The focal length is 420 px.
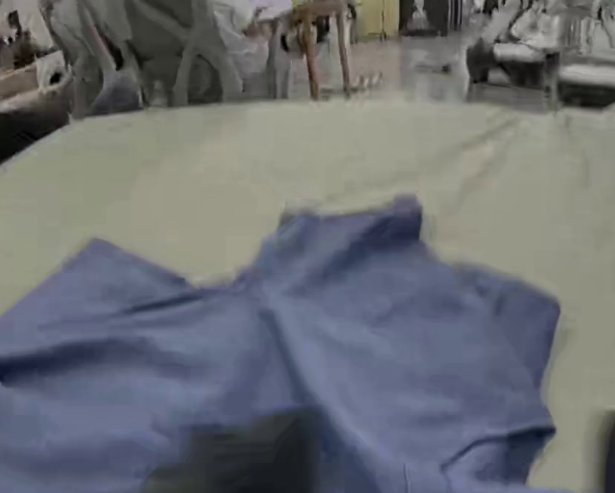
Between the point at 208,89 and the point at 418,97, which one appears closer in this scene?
the point at 208,89

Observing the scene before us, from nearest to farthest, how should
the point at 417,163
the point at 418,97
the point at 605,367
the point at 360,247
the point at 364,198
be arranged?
the point at 605,367, the point at 360,247, the point at 364,198, the point at 417,163, the point at 418,97

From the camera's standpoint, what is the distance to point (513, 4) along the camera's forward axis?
2.863m

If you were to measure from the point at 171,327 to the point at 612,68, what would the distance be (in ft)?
9.639

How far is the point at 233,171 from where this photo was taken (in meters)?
0.683

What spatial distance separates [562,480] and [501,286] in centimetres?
17.1

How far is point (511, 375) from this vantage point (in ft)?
0.814

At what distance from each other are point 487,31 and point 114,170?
3.425 metres

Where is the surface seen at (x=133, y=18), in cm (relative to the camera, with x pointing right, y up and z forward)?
(-56.8, 63.5, 110.4)

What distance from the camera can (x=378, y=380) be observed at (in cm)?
27.2

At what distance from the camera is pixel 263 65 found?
149.5 centimetres

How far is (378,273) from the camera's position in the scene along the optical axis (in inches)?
14.83

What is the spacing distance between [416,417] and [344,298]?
0.448 feet

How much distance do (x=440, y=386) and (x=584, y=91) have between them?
276.7cm

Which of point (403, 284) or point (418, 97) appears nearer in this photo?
point (403, 284)

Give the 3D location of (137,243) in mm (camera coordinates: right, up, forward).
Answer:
(-221, 2, 528)

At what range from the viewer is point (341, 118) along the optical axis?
2.862 feet

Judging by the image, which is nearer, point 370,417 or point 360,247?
point 370,417

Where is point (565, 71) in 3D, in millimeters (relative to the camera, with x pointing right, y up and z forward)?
(1645, 1195, 2254)

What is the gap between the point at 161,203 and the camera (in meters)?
0.622

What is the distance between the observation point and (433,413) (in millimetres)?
240

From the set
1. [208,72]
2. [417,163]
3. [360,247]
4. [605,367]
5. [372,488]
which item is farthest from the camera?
[208,72]

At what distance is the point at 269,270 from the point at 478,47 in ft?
11.636
